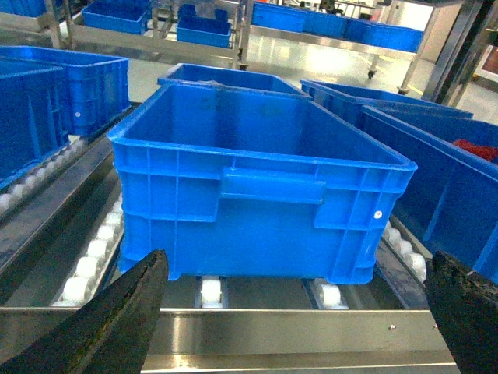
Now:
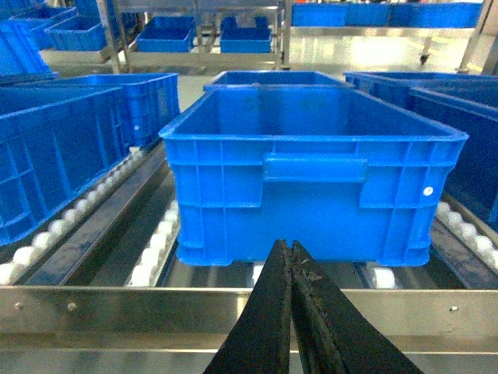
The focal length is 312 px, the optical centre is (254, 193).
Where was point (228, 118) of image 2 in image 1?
[182, 116]
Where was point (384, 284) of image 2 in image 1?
[330, 301]
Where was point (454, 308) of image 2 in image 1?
[393, 327]
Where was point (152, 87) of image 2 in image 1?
[99, 71]
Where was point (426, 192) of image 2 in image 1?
[375, 216]
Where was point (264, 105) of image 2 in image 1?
[221, 106]
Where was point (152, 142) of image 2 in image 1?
[96, 132]
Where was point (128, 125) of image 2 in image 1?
[68, 111]
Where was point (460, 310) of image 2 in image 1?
[397, 328]
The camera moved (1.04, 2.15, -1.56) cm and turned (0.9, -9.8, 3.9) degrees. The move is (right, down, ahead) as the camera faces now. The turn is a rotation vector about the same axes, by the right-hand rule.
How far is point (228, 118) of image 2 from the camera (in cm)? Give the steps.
Same point in image 1: (182, 116)
Lens distortion: small
Without the rotation = (182, 116) rotated by (-0.9, 9.8, -3.9) degrees = (232, 126)
Disparity in y = 126 − 118 = 8 px, too small to triangulate
Estimated depth ≈ 73.4 cm
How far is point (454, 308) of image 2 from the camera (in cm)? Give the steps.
Same point in image 1: (393, 327)
Lens distortion: small
Without the rotation = (393, 327) rotated by (-0.9, 9.8, -3.9) degrees = (475, 334)
Disparity in y = 334 − 308 = 26 px
Pixels from centre = 334 − 193 = 141 px
Depth = (focal length × move down − pixels from centre × move ahead) / disparity = (312 × 2.15 − 141 × (-1.56)) / 26 = (670.8 − (-219.96)) / 26 = 890.76 / 26 = 34.3 cm
